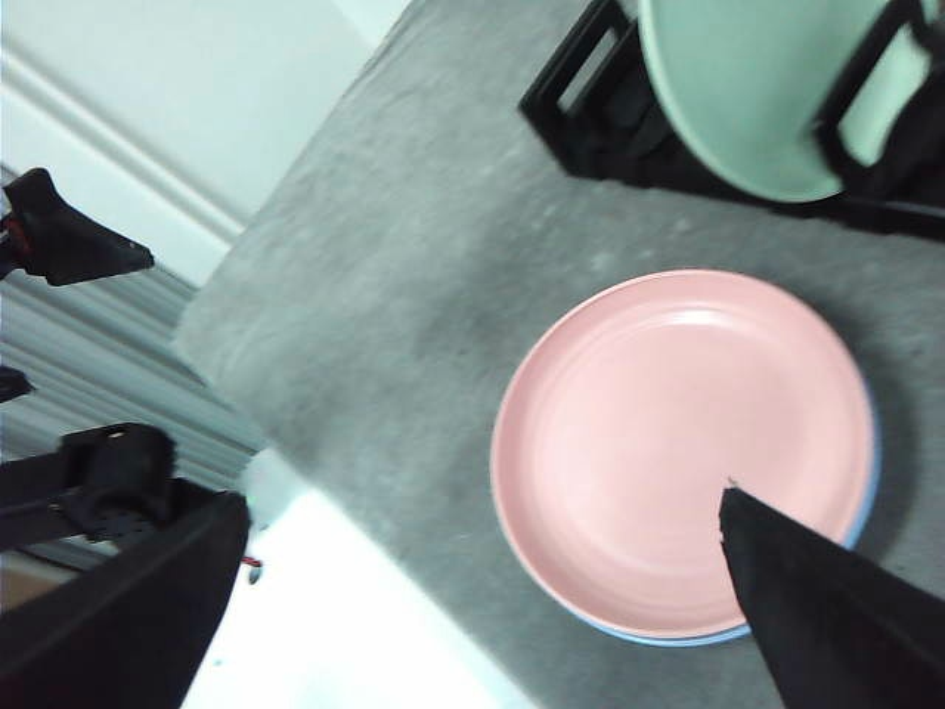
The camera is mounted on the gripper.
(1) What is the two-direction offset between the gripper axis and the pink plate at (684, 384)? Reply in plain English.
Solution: You'd move 11.6 cm right and 8.6 cm down.
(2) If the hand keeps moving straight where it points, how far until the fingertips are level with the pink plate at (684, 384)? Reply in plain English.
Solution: 25.0 cm forward.
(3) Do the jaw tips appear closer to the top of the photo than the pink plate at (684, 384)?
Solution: No.
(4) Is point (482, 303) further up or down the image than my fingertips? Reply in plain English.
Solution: In the image, point (482, 303) appears further up.
